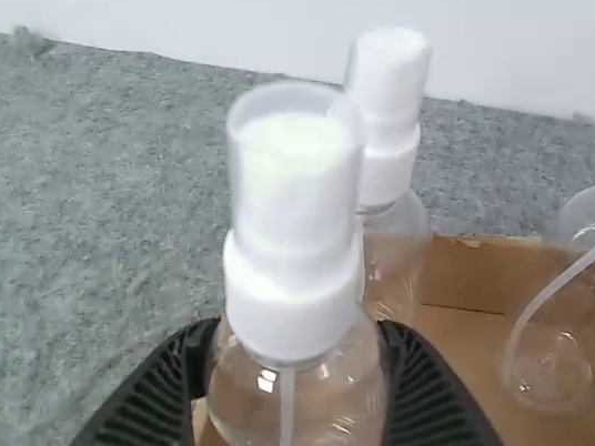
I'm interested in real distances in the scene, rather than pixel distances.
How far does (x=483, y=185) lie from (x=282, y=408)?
0.25 meters

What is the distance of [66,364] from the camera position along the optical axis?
0.25 meters

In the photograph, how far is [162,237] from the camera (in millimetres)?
298

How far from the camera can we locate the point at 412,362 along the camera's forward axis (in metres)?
0.11

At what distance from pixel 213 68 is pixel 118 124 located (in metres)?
0.08

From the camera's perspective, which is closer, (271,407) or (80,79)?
(271,407)

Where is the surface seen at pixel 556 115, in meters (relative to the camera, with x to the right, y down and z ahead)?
(0.175, -0.072, 0.335)

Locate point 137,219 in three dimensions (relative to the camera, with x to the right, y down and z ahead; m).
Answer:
(-0.097, -0.002, 0.308)

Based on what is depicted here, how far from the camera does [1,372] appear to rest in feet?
0.83

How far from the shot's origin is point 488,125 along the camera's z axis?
336 mm

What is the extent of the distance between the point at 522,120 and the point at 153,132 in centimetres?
25.3

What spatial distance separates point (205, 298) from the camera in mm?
267

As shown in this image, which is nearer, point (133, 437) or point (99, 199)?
point (133, 437)

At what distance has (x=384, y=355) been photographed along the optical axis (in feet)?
0.37

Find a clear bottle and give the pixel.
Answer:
(290, 289)

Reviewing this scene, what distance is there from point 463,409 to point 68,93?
38.3cm

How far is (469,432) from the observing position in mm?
85

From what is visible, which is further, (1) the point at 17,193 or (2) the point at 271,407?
(1) the point at 17,193
